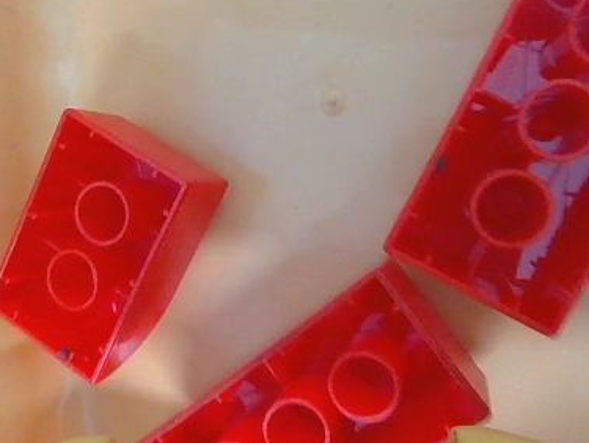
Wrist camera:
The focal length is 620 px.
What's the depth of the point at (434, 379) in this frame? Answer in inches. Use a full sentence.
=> The distance between the camera and the point at (434, 379) comes out to 4.3 inches.
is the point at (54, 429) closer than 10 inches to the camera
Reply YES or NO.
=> YES
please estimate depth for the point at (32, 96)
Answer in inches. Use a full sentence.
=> The estimated depth of the point at (32, 96) from the camera is 5.2 inches.
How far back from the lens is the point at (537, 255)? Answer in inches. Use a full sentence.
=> In this image, the depth of the point at (537, 255) is roughly 4.0 inches.
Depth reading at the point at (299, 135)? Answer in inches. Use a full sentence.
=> By my estimate, the point at (299, 135) is 5.2 inches from the camera.
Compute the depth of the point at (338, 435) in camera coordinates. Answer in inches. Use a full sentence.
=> In camera coordinates, the point at (338, 435) has a depth of 4.4 inches.
